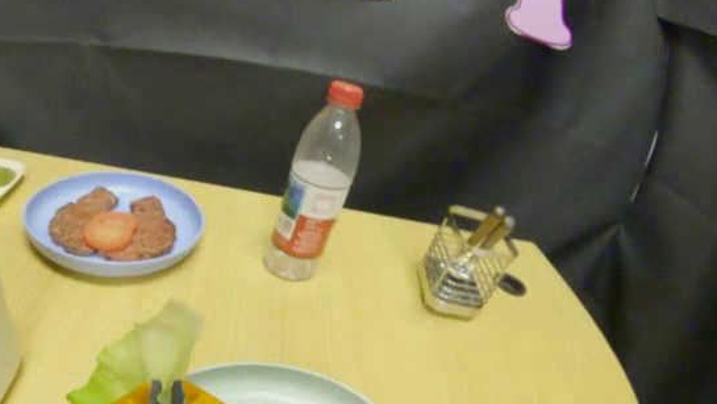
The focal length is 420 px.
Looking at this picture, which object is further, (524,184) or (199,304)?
(524,184)

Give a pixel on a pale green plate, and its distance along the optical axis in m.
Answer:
(312,398), 0.294 m

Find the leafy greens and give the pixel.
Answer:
(137, 355)

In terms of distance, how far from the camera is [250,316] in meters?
0.395

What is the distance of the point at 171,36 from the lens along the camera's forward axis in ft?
1.990

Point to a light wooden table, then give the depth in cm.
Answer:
[332,325], 42.1 cm

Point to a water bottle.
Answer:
[313, 183]

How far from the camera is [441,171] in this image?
0.843 metres

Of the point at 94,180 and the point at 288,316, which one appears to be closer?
the point at 288,316

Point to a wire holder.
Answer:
(466, 265)

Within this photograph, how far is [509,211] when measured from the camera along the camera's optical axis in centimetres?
91.0

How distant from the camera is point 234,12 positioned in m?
0.619

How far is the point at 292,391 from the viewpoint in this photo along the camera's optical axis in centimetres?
29.4

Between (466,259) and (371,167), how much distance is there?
14.88 inches

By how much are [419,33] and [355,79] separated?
159 millimetres

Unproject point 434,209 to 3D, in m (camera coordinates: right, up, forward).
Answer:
(0.164, -0.018, 0.884)

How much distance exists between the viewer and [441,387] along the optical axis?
0.377m

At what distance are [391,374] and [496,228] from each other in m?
0.182

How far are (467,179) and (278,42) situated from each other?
47.8cm

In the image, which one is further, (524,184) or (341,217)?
(524,184)

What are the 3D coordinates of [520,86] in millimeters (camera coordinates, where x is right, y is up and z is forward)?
(353, 253, 787)

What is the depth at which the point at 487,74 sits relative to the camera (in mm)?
766
